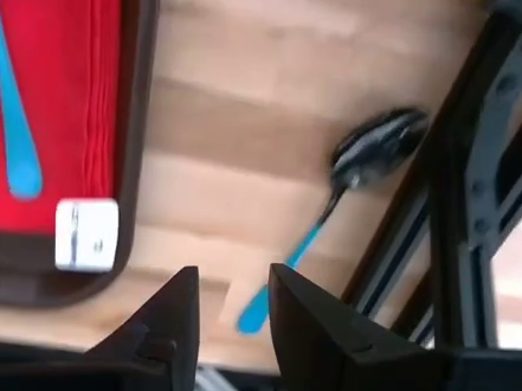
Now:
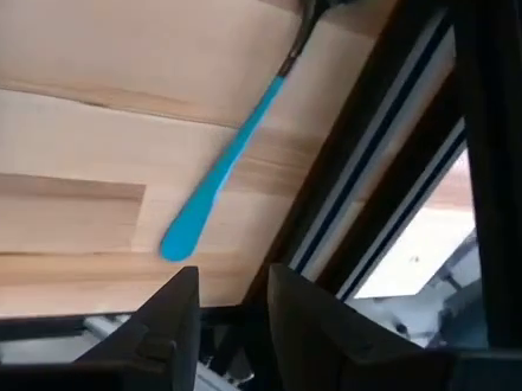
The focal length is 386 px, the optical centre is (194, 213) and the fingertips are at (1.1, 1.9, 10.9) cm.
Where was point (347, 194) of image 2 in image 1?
[376, 300]
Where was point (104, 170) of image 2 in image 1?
[206, 271]
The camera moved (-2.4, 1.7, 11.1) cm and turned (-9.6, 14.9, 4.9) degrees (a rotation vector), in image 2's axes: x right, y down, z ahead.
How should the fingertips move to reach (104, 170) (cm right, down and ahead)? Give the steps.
In image 1: (206, 271)
Lens distortion: small
With the camera's turn undone = (206, 271) rotated by (9.6, -14.9, -4.9) degrees = (107, 209)
Parallax in y = 209 - 170 = 39 px
Pixels from centre = 209 - 213 = -4 px
Depth = (focal length · move down - pixels from centre · move ahead) / parallax = (386 · 1.7 - (-4) · 11.1) / 39 = (656.2 - (-44.4)) / 39 = 700.6 / 39 = 18.0 cm
Right of the camera = (x - centre x) · depth / focal length = (104 - 194) · 18.0 / 386 = -4.2 cm
Down from the camera = (y - centre y) · depth / focal length = (170 - 213) · 18.0 / 386 = -2.0 cm
Offset = (right, down, depth) - fingertips = (-4.2, -2.0, 18.0) - (1.1, 1.9, 10.9) = (-5.3, -3.9, 7.1) cm
If I closed now, would that point be between the fingertips? no
